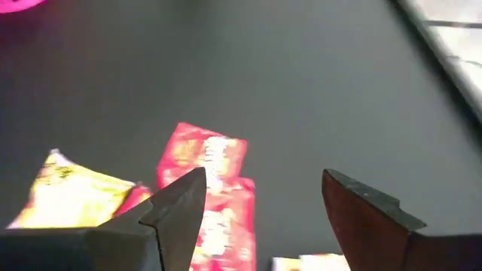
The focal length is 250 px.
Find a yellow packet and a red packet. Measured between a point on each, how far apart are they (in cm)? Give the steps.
Yellow packet: pixel (77, 196), depth ≈ 20.0 cm
Red packet: pixel (198, 147), depth ≈ 24.8 cm
Gap in the image plane ≈ 9.8 cm
Depth gap = 24.8 - 20.0 = 4.8 cm
Distance = √(gap in the image plane² + depth gap²) = √(9.8² + 4.8²) = 10.9 cm
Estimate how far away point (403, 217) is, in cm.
6.3
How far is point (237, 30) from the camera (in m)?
0.348
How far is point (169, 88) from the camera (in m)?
0.282
